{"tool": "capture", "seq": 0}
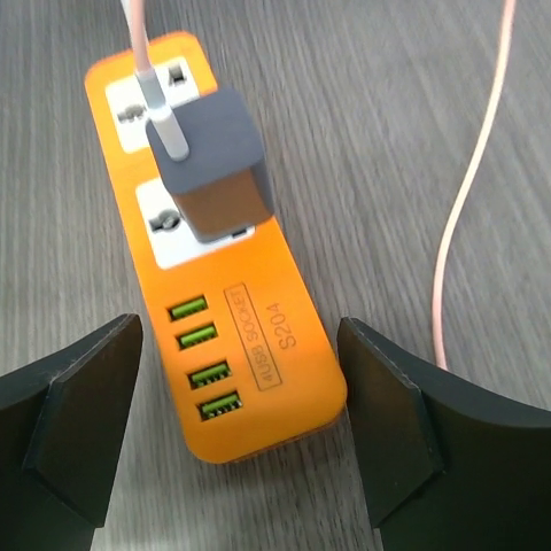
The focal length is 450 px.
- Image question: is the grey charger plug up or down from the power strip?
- Up
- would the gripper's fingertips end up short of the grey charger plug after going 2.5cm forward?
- No
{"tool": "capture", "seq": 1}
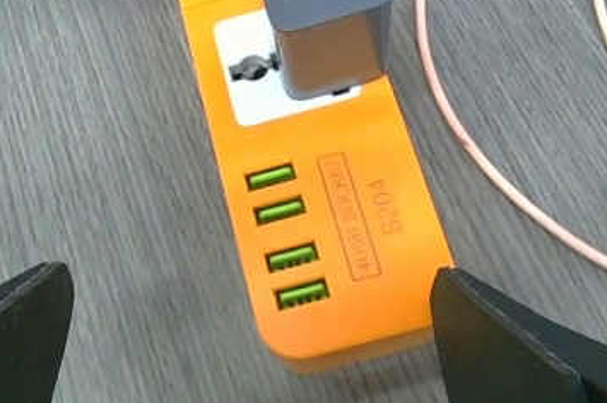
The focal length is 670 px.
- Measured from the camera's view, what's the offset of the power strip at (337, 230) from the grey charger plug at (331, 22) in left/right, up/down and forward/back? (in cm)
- 0.3cm to the right, 4.6cm down, 1.3cm forward
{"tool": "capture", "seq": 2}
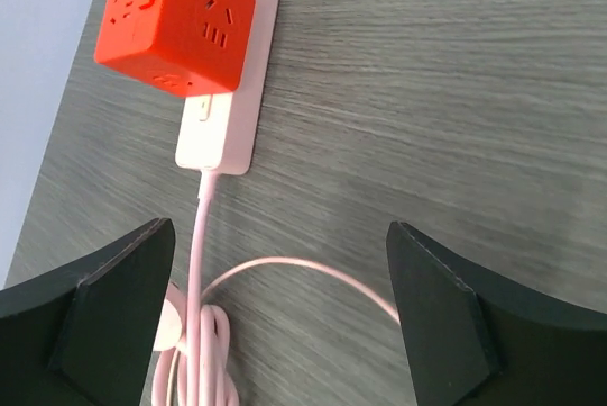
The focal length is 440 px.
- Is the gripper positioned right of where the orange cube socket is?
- Yes
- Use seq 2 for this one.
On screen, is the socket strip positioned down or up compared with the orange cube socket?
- Down
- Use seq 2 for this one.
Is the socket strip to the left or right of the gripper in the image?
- Left
